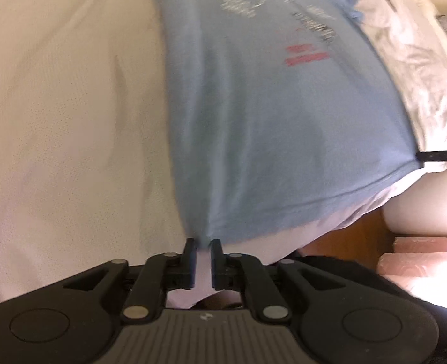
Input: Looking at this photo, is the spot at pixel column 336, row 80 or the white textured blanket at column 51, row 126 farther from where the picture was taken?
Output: spot at pixel column 336, row 80
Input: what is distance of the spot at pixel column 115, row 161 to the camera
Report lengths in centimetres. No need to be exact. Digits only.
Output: 17
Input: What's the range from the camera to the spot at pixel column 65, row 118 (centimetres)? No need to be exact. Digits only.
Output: 16
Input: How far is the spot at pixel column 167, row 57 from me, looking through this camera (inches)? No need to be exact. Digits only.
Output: 8
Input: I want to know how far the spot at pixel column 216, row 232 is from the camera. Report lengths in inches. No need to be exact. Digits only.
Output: 7
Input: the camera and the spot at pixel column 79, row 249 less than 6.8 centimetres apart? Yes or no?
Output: No
